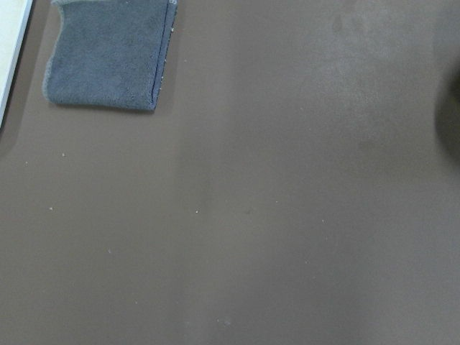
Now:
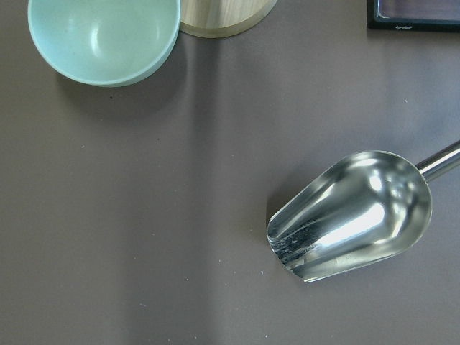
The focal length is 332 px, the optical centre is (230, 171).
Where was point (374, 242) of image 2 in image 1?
out of view
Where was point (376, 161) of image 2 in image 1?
out of view
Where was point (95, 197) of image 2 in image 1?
out of view
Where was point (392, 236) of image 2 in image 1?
out of view
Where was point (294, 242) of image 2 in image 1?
out of view
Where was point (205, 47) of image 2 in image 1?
out of view
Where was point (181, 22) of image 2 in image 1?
out of view
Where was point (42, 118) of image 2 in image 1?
[415, 190]
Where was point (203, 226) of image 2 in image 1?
out of view
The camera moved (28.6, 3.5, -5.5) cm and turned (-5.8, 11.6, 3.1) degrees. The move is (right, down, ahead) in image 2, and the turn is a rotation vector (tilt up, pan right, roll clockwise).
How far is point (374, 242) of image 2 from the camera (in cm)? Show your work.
In image 1: out of view, so can't triangulate
Depth by eye ~ 30.0 cm
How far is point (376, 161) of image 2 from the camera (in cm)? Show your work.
In image 1: out of view, so can't triangulate
Depth by eye ~ 29.2 cm
